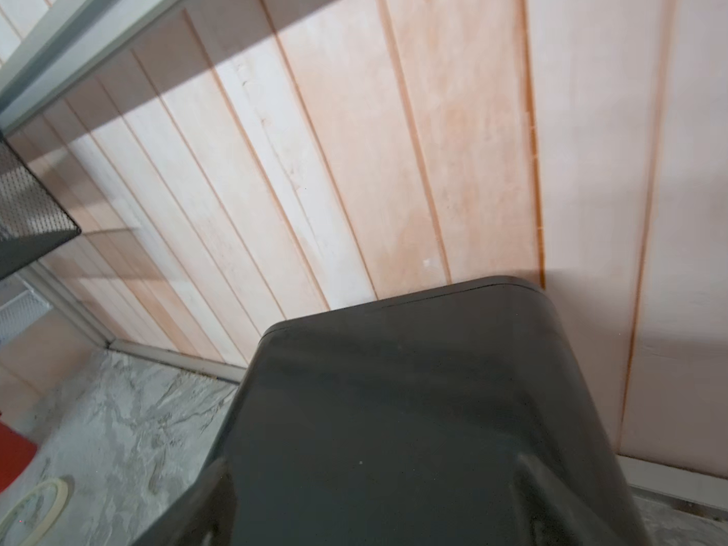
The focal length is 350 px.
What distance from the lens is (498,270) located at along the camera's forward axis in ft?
0.798

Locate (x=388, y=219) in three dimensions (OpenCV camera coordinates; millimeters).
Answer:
(19, -39, 271)

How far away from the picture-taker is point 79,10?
0.222 meters

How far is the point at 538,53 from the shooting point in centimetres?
16.3

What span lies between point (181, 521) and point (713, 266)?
24.8cm

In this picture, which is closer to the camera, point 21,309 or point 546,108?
point 546,108

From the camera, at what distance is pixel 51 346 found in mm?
729

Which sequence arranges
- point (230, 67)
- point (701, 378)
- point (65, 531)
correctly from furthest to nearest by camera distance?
point (65, 531) → point (230, 67) → point (701, 378)

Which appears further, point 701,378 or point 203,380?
point 203,380

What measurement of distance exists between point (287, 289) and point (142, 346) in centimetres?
52.6

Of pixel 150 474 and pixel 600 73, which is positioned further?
pixel 150 474

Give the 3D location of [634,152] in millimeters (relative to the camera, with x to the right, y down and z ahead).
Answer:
(133, -55, 164)

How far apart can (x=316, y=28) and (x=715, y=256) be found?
25.0cm

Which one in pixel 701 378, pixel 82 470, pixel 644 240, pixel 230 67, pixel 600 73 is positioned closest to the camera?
pixel 600 73

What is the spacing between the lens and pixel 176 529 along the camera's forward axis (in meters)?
0.072

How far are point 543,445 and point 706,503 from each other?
191 mm

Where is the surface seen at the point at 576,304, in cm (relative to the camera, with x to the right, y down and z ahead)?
(14.3, 2.0, 22.5)

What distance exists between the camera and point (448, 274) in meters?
0.269

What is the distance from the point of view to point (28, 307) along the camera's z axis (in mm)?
651

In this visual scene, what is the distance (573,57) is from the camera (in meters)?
0.157

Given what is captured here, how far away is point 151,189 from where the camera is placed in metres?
0.415

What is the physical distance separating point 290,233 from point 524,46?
0.240 m

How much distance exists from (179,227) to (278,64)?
0.885ft
